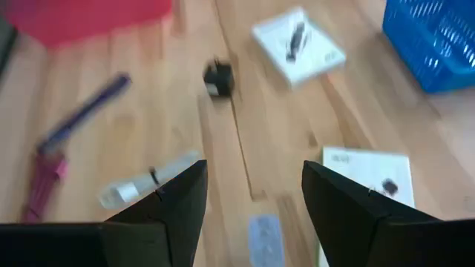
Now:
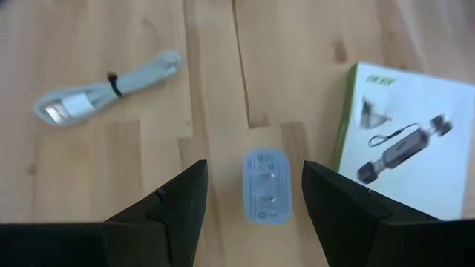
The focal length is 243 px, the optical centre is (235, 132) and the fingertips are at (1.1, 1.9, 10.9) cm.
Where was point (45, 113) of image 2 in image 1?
[106, 199]
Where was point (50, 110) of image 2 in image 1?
[109, 196]
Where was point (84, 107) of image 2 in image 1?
[133, 194]
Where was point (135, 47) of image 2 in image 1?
[167, 147]
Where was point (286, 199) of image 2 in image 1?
[280, 251]
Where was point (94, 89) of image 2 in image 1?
[139, 180]
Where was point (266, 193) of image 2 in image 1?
[265, 246]
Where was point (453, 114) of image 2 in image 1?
[396, 177]
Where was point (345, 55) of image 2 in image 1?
[316, 142]
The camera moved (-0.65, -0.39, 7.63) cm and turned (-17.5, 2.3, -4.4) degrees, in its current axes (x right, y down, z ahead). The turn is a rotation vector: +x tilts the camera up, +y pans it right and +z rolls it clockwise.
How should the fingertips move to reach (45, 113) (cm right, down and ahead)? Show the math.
Same point in image 1: (106, 199)
Lens distortion: small
Corrected for the turn = (106, 199) rotated by (17.5, -2.3, 4.4) degrees = (95, 114)
Parallax in x = 95 - 45 = 50 px
Pixels from centre = 95 - 235 = -140 px
Depth = (focal length × move right - pixels from centre × move ahead) / parallax = (243 × (-0.65) - (-140) × 7.63) / 50 = (-157.95 - (-1068.2)) / 50 = 910.25 / 50 = 18.2 cm
Right of the camera ≈ -14.4 cm
Down from the camera ≈ -1.4 cm
From the fingertips = (right, down, depth) - fingertips = (-14.4, -1.4, 18.2) - (1.1, 1.9, 10.9) = (-15.5, -3.3, 7.3) cm
Between the fingers? no
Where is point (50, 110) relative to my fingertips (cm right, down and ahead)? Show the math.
Same point in image 1: (109, 196)
Lens distortion: small
Corrected for the turn = (109, 196) rotated by (17.5, -2.3, 4.4) degrees = (98, 111)
Parallax in x = 98 - 50 = 48 px
Pixels from centre = 98 - 235 = -137 px
Depth = (focal length × move right - pixels from centre × move ahead) / parallax = (243 × (-0.65) - (-137) × 7.63) / 48 = (-157.95 - (-1045.31)) / 48 = 887.36 / 48 = 18.5 cm
Right of the camera ≈ -14.3 cm
Down from the camera ≈ -1.7 cm
From the fingertips = (right, down, depth) - fingertips = (-14.3, -1.7, 18.5) - (1.1, 1.9, 10.9) = (-15.4, -3.6, 7.6) cm
Between the fingers? no
